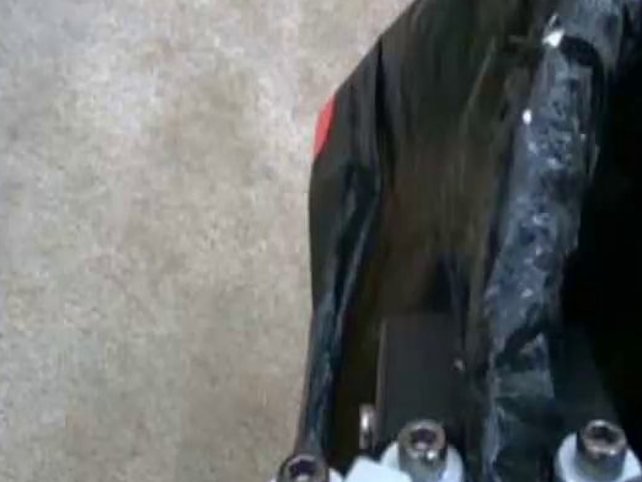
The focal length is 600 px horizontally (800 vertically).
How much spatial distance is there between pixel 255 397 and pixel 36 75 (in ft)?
0.792

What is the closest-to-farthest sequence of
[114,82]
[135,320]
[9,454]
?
[9,454] → [135,320] → [114,82]

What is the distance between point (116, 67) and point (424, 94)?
43.5cm

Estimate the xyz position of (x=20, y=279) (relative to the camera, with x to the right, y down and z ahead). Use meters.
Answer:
(-0.190, 0.020, 0.423)

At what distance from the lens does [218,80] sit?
22.12 inches

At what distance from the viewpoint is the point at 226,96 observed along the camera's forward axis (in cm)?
55.8

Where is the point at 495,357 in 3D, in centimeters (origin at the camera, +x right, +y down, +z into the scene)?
(2.7, 1.3, 8.8)

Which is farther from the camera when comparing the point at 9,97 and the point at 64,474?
the point at 9,97

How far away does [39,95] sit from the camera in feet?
1.589

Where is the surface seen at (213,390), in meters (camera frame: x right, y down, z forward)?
(-0.074, 0.080, 0.441)

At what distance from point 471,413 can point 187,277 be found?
39.5cm

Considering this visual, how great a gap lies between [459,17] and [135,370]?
34.9 cm

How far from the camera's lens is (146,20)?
1.822 feet

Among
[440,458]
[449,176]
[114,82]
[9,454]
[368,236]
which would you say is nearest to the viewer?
[440,458]

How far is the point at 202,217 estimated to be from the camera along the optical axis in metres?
0.497

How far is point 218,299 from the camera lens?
47.3cm

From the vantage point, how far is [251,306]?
1.577ft

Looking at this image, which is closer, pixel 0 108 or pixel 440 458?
pixel 440 458

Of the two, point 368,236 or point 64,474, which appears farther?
point 64,474

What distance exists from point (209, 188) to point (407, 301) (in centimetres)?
39.4

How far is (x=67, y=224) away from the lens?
45.0 centimetres

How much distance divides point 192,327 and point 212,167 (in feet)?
0.372

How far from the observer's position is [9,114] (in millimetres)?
468
